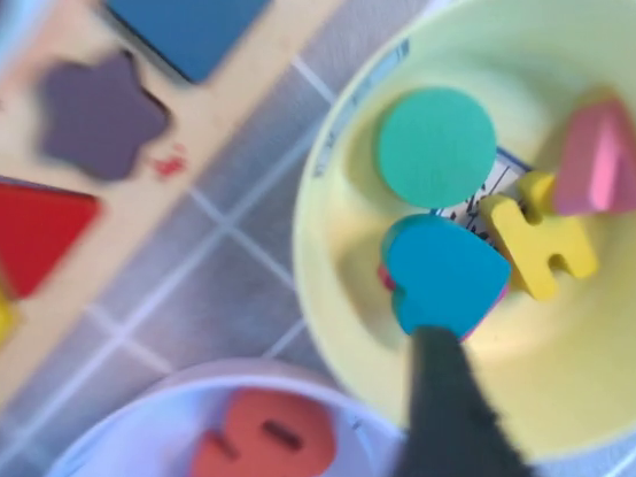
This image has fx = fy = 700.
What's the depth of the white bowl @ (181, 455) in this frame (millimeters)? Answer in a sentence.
By my estimate, the white bowl @ (181, 455) is 232 mm from the camera.
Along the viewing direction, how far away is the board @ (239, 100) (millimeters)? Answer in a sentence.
The scene depth at the board @ (239, 100) is 206 mm.
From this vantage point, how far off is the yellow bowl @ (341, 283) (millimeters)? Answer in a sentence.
The distance from the camera to the yellow bowl @ (341, 283) is 217 mm.
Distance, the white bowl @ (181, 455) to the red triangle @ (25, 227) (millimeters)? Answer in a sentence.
The Euclidean distance from the white bowl @ (181, 455) to the red triangle @ (25, 227) measures 90 mm.
